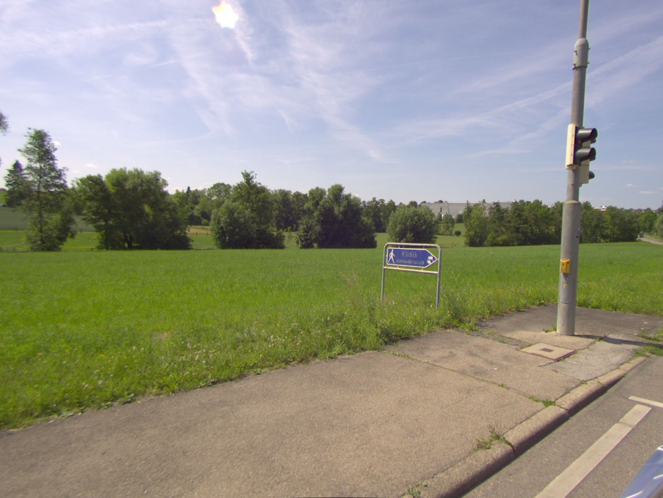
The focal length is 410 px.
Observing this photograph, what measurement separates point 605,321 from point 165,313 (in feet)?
27.8

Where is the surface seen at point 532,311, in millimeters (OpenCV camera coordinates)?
(3936, 1172, 7981)

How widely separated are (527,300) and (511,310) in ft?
2.68

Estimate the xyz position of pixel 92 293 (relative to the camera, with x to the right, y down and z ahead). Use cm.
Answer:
(-664, 118, 1159)

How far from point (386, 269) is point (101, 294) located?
8.50 m

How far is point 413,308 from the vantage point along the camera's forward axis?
24.5ft

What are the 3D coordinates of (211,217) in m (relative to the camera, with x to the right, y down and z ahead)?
(-20.86, -5.28, 72.03)

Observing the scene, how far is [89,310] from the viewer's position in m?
8.99

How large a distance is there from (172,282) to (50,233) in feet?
180

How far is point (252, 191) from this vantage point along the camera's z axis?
246ft

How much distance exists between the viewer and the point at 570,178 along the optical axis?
20.4ft

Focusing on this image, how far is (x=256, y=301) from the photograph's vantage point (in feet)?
34.9

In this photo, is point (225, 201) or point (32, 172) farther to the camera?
point (225, 201)

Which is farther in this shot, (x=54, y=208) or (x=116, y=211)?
(x=116, y=211)

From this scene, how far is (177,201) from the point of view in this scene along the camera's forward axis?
71.0m

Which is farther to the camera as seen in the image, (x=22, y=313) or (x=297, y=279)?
(x=297, y=279)

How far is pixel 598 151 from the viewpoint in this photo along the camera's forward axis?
6.28m

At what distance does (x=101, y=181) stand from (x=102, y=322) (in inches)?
2264

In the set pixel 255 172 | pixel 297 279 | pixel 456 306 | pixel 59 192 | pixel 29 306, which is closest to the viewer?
pixel 456 306

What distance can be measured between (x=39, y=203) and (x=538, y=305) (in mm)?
64566

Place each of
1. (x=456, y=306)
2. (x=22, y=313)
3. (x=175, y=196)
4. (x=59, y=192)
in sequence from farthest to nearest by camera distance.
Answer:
(x=175, y=196) > (x=59, y=192) > (x=22, y=313) > (x=456, y=306)

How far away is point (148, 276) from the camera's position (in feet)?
57.7

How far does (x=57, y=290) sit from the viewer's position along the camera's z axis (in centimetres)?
1280
